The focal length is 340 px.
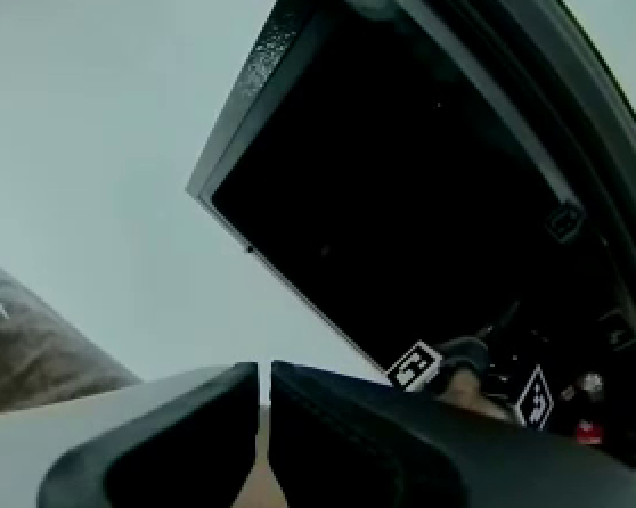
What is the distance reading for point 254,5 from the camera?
645mm

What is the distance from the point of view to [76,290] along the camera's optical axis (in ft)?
2.685

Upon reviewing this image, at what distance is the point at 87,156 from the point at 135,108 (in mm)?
219

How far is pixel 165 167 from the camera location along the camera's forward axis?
37.53 inches

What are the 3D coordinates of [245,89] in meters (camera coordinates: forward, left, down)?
(0.205, 0.047, -0.107)

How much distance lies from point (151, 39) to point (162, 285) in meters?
0.749

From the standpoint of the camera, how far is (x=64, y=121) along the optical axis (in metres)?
0.820

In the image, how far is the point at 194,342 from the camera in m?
0.957

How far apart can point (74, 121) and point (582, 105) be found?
45.79 inches

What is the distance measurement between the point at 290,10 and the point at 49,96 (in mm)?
1106

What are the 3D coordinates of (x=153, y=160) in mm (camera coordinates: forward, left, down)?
(939, 497, -273)

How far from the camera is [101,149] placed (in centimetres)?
87.0

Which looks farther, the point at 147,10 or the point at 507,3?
the point at 147,10

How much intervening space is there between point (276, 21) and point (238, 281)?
3.033 feet

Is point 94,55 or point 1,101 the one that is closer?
point 1,101

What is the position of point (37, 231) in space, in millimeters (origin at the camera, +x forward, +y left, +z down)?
(776, 773, -32)

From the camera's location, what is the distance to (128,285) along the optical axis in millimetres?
885

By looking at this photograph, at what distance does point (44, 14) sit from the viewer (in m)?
0.783

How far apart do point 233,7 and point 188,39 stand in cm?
19.8

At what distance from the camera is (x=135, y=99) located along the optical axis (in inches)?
36.34
